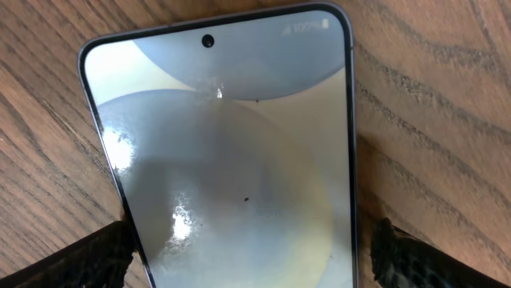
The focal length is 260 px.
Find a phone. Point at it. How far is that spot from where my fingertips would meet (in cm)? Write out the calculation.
Where the fingertips would meet: at (253, 236), depth ≈ 9.5 cm
Phone: at (219, 92), depth ≈ 7.7 cm
Forward = object depth - fingertip depth = 7.7 - 9.5 = -1.8 cm
Right of the fingertips ≈ -1.0 cm
Down from the fingertips ≈ -4.9 cm
Straight-line distance = √(forward² + right² + down²) = √((-1.8)² + (-1.0)² + (-4.9)²) = 5.3 cm
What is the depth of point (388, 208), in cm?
9.5
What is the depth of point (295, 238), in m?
0.089
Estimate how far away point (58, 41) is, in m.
0.077
